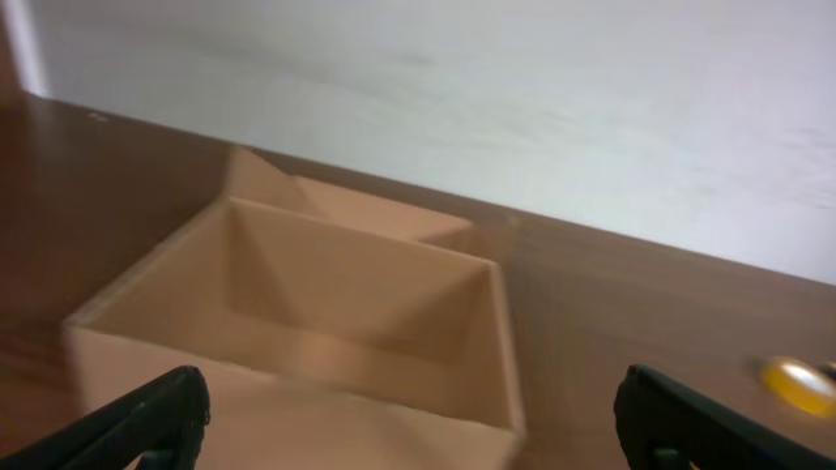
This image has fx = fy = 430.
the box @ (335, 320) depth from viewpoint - 324 mm
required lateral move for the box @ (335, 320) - left
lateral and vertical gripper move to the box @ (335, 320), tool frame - 65 mm to the left; 128 mm down
